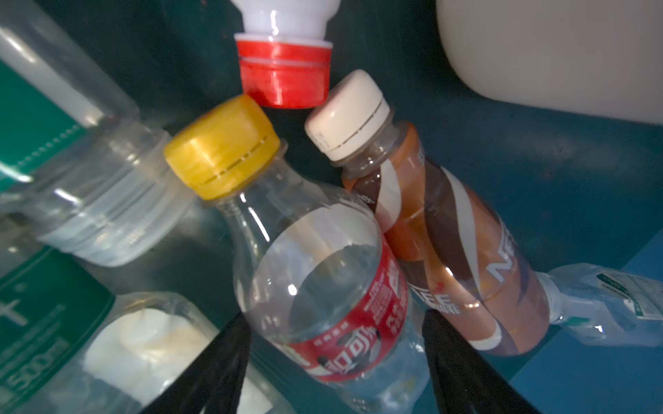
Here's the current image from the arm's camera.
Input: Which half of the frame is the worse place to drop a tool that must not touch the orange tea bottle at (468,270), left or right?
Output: right
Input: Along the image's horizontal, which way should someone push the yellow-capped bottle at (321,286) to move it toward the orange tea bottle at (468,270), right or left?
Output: right
